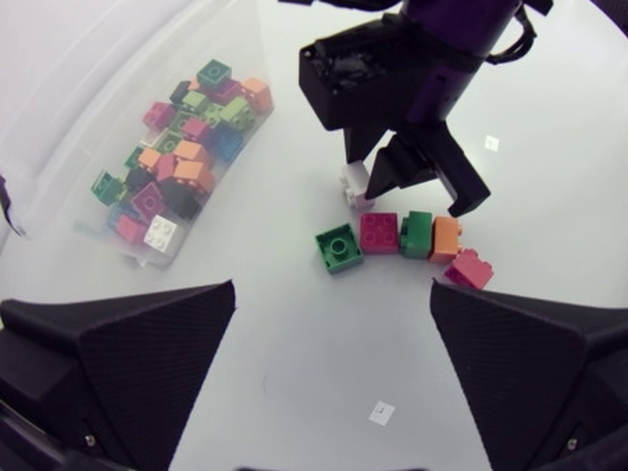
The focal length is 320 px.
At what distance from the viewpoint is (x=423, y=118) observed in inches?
6.72

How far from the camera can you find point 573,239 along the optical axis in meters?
0.235

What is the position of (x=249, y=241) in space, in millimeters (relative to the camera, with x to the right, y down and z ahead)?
(-62, 6, 296)

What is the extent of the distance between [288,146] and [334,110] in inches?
7.46

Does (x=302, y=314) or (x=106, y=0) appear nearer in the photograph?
(x=302, y=314)

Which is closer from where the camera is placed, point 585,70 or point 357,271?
point 357,271

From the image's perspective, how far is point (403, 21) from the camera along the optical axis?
133 millimetres

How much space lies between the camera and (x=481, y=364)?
0.233ft

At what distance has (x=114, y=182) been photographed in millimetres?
191

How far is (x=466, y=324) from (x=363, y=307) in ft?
0.588

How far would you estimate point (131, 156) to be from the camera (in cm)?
19.4

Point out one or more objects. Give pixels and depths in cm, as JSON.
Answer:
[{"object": "small white tags", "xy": [382, 413], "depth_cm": 22.4}]

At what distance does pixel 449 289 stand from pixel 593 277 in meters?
0.264

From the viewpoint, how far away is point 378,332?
24.8 cm

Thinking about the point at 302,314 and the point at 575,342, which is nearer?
the point at 575,342

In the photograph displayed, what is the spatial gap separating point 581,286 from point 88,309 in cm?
34.6

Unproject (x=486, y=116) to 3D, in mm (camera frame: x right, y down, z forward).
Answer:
(194, -132, 298)

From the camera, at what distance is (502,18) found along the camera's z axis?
0.106 metres
